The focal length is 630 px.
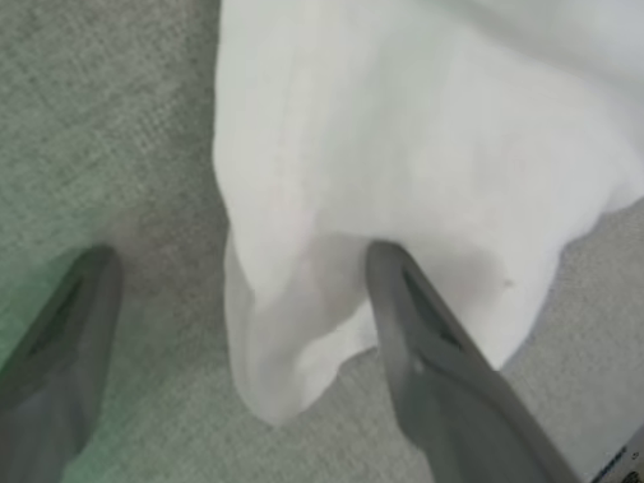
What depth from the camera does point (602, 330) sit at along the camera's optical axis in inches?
6.04

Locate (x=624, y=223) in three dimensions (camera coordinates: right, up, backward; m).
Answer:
(0.065, 0.004, -0.143)

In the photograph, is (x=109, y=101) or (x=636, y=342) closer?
(x=109, y=101)

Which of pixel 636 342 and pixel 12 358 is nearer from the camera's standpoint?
pixel 12 358

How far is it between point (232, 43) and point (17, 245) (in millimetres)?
38

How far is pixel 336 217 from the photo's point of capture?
9.5 cm

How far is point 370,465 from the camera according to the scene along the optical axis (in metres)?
0.124

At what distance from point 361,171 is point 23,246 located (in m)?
0.048

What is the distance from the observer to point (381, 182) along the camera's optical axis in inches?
3.78

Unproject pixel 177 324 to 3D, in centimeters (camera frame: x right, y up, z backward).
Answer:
(-2.1, -1.2, -9.2)

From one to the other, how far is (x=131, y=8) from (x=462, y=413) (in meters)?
0.061

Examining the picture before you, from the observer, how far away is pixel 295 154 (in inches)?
3.52

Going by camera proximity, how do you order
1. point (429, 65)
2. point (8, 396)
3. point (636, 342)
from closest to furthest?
point (8, 396), point (429, 65), point (636, 342)

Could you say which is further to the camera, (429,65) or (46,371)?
(429,65)

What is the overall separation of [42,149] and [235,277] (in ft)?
0.108

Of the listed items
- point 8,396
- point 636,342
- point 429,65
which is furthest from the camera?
point 636,342

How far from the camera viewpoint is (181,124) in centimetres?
8.1

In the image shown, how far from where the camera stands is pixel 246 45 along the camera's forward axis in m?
0.080

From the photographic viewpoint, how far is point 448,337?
0.082 metres

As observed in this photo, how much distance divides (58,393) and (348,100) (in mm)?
54

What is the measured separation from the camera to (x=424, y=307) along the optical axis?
0.086 m

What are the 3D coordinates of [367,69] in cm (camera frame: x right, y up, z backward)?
(0.7, 2.5, -9.0)
